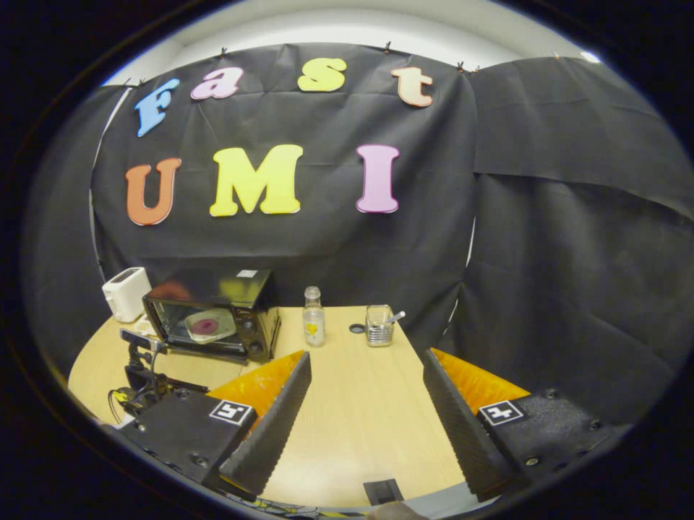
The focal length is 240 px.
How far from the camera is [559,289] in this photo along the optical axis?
45.3 cm

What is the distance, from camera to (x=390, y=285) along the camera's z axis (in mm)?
905

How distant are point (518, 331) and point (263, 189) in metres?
1.065

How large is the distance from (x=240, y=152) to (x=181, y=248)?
0.450 m

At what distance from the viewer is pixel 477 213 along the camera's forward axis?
833 mm

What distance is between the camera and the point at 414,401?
393mm

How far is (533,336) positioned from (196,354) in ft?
3.401

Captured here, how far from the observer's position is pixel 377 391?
1.412 ft

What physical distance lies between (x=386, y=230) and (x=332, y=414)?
702 millimetres

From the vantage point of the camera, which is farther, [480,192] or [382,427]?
[480,192]

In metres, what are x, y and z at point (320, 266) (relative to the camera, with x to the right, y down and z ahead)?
(-0.098, 0.026, 0.853)

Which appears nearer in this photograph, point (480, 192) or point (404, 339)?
point (404, 339)

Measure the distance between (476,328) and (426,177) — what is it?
2.400 ft

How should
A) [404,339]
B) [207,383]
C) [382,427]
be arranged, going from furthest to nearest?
[404,339] > [207,383] > [382,427]

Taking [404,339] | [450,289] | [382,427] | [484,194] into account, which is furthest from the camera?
[450,289]

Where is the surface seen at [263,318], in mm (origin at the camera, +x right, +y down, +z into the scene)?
(-201, 157, 508)

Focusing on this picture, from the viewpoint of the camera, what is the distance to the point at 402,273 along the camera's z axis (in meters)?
0.897

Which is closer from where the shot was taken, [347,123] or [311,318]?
[311,318]

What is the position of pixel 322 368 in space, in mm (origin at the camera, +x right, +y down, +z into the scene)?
(-64, 303, 509)

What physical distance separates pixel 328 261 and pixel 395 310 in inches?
14.70

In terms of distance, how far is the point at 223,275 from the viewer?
0.605m

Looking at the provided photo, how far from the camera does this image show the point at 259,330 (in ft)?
1.571

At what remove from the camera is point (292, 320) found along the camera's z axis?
0.732 meters
